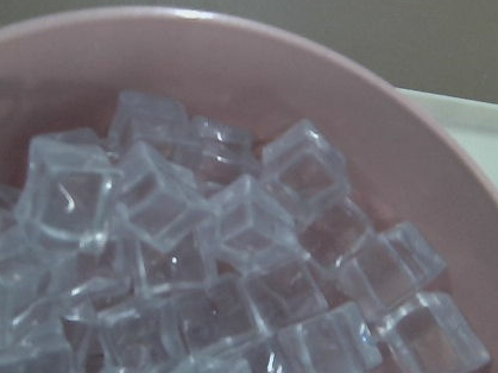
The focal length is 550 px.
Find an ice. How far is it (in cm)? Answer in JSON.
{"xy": [434, 345], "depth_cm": 19.4}
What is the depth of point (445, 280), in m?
0.20
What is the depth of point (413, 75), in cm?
29.9
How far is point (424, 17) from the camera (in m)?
0.32
